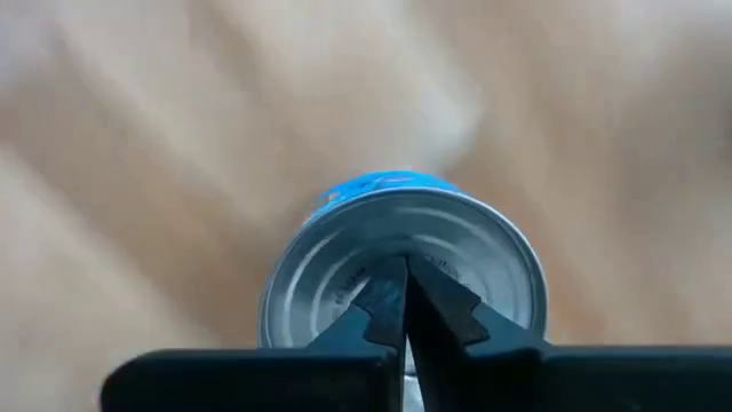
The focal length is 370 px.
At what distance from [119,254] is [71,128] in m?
0.039

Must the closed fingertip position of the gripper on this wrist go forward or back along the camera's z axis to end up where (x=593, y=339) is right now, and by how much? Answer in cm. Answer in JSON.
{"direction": "forward", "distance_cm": 3.4}

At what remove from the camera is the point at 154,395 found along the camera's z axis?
0.036 meters

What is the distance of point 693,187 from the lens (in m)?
0.131

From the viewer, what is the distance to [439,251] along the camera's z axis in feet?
0.358

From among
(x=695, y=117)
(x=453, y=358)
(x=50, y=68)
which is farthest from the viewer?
(x=695, y=117)

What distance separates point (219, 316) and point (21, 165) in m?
0.072

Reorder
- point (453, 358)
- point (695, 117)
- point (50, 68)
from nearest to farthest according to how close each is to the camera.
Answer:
point (453, 358)
point (50, 68)
point (695, 117)

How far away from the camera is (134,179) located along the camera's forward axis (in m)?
0.110

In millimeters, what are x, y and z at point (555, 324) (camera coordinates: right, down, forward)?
(68, 44, 140)

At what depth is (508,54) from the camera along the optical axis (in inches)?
4.41

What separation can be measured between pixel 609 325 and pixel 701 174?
0.209 ft

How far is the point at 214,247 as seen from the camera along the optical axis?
0.387ft

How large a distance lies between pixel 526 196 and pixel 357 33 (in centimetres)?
7.5

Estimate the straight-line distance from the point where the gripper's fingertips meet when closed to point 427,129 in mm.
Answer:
43

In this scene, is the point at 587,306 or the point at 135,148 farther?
the point at 587,306

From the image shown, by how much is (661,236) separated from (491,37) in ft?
0.316

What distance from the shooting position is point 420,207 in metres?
0.104

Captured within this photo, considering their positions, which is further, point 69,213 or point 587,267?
point 587,267

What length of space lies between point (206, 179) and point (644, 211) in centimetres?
14.9

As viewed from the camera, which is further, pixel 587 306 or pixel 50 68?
pixel 587 306

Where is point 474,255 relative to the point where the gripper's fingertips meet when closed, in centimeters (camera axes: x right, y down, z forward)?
(1.9, -0.4, 0.2)

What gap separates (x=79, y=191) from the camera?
10.9cm

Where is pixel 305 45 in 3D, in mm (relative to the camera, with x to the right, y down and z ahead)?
(-19, -46, 105)

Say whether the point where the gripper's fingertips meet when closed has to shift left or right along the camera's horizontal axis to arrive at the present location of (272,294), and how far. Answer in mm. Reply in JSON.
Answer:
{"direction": "left", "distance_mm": 39}

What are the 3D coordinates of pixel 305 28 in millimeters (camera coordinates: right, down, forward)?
(-19, -51, 104)

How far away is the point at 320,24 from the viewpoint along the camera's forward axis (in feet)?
0.343
